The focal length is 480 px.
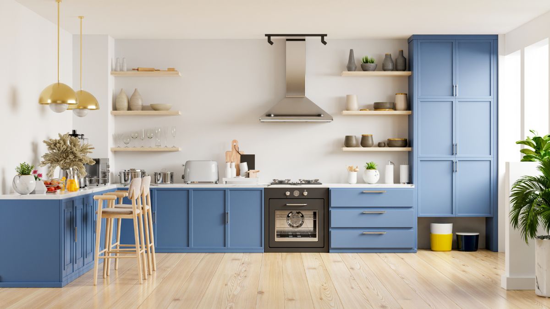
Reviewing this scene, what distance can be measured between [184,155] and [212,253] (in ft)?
4.29

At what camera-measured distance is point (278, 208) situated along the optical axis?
5.62 meters

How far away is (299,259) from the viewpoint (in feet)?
17.3

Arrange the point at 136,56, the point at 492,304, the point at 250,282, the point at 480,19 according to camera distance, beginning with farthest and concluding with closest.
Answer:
1. the point at 136,56
2. the point at 480,19
3. the point at 250,282
4. the point at 492,304

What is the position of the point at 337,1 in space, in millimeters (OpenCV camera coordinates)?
(578, -1425, 4500)

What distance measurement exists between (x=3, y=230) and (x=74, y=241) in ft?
1.95

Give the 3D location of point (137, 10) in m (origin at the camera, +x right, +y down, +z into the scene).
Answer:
(-1.37, -1.43, 4.80)

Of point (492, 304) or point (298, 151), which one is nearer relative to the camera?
point (492, 304)

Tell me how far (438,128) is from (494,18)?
1.37 meters

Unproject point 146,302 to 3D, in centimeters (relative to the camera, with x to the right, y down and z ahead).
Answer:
(-97, 112, 365)

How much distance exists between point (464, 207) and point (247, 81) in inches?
120

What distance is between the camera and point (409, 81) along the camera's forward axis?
598 cm

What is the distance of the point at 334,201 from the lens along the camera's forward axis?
18.4ft

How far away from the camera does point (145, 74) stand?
231 inches

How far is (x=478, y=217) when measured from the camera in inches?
240

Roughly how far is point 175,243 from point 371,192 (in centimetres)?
235

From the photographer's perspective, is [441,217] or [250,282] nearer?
[250,282]

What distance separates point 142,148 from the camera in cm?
588

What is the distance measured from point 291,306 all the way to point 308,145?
112 inches

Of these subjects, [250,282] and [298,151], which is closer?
[250,282]

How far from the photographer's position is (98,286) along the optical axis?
415cm

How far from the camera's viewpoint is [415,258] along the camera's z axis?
5.33 m

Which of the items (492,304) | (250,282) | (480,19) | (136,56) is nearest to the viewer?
(492,304)
